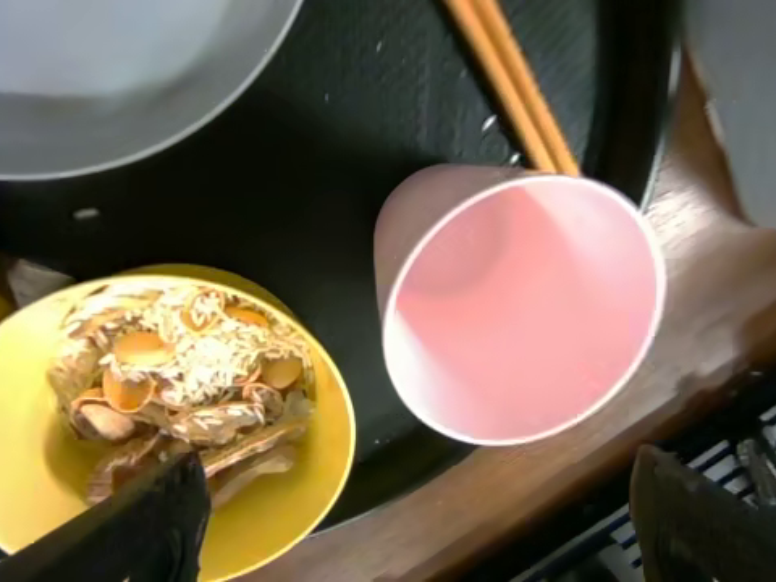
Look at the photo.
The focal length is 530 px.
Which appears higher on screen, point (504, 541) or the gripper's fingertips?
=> the gripper's fingertips
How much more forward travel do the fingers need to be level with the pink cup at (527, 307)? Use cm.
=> 9.6 cm
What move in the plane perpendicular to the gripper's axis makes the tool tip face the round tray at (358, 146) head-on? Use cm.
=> left: 2.4 cm and up: 3.5 cm
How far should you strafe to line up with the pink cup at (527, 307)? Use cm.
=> right: 3.8 cm
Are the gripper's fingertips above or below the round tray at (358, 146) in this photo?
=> below
